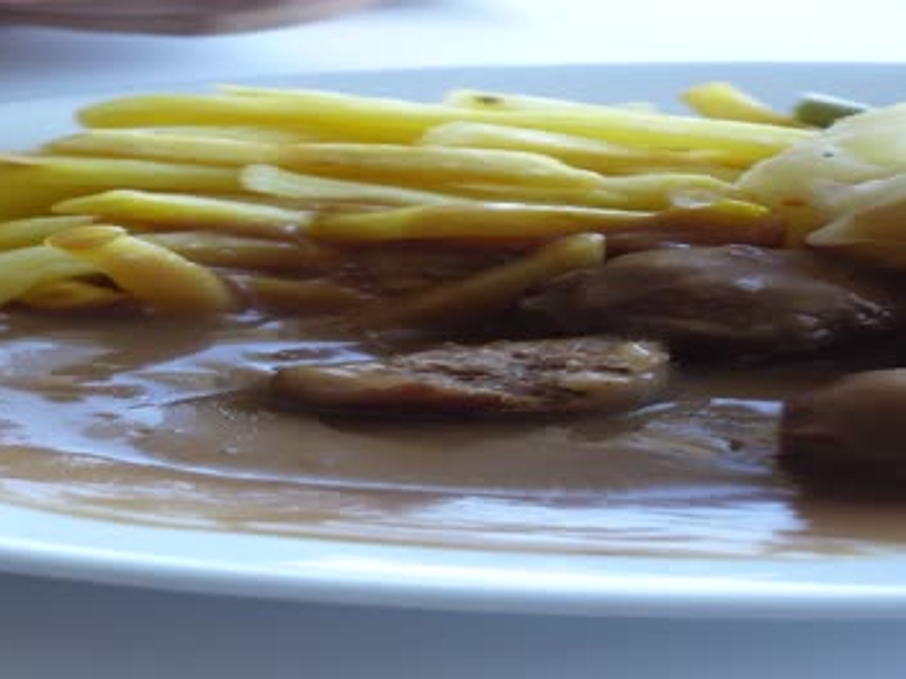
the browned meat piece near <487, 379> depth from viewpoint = 15.1 inches.
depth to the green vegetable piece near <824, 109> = 18.9 inches.
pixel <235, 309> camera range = 16.8 inches.
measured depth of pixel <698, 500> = 13.9 inches.
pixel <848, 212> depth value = 16.2 inches.
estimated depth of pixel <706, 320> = 15.8 inches.
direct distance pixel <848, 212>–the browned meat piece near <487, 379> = 2.4 inches.
